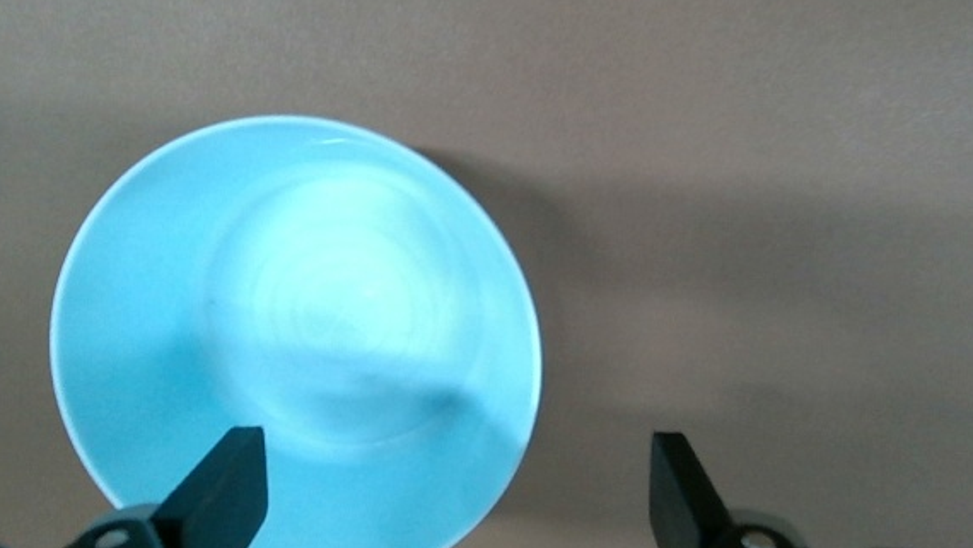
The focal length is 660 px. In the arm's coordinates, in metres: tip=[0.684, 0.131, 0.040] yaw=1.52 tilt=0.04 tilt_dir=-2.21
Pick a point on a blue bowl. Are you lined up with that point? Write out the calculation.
Blue bowl: pixel (289, 275)
Where the gripper would land: (471, 410)
Offset right in the image ≈ -0.053 m
Offset up in the image ≈ 0.037 m
Image right, in the arm's axes = (cos(yaw), sin(yaw)) = (cos(1.52), sin(1.52)) = (0.051, 0.999)
Image up, in the arm's axes = (-sin(yaw), cos(yaw)) = (-0.999, 0.051)
Move = offset right · image right + offset up · image up = -0.053 · (0.051, 0.999) + 0.037 · (-0.999, 0.051) = (-0.040, -0.051) m
Target = tip + move = (0.684, 0.131) + (-0.040, -0.051) = (0.644, 0.080) m
Length of the move = √((-0.040)² + (-0.051)²) = 0.065 m
Lined up (within 0.02 m)? 0.065 ≥ 0.02, so no
